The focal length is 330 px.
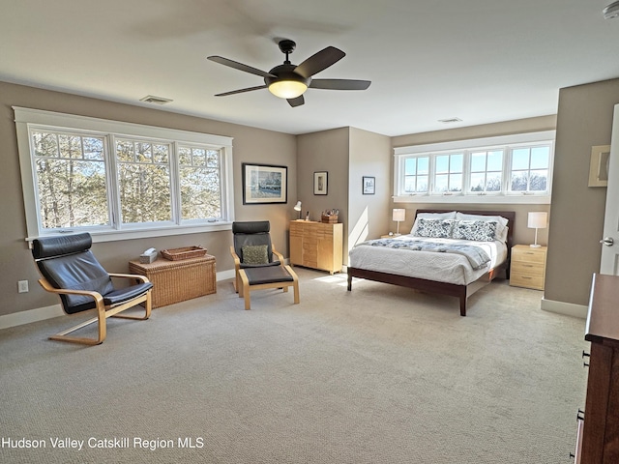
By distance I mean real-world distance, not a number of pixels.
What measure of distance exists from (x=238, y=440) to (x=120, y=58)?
304 cm

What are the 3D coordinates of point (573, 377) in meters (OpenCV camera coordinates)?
(1.97, 1.09, 2.45)

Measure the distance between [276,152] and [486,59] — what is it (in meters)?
3.87

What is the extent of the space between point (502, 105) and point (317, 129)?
283cm

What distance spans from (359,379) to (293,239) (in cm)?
390

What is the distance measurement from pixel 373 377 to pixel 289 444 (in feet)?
2.91

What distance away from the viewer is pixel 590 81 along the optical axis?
11.0 feet

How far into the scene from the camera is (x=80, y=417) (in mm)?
2064

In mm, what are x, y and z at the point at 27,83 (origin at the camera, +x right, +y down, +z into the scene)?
(-2919, -1537, 3398)

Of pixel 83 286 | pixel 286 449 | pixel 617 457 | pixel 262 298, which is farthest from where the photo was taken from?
pixel 262 298

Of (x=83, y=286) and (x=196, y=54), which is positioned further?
(x=83, y=286)

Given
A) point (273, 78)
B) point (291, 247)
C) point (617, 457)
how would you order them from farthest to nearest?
point (291, 247) > point (273, 78) > point (617, 457)

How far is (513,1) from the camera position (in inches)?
77.8

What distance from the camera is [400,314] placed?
379cm

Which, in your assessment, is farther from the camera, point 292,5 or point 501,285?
point 501,285

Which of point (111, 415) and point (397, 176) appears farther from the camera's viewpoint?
point (397, 176)

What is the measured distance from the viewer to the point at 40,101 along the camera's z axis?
3551 millimetres

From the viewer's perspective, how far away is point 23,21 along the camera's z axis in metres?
2.17

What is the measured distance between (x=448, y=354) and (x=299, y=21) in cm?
285

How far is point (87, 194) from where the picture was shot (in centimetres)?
404

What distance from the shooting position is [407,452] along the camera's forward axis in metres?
1.77

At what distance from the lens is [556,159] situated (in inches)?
144

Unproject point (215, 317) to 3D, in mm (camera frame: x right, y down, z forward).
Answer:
(-1071, 972, 3729)
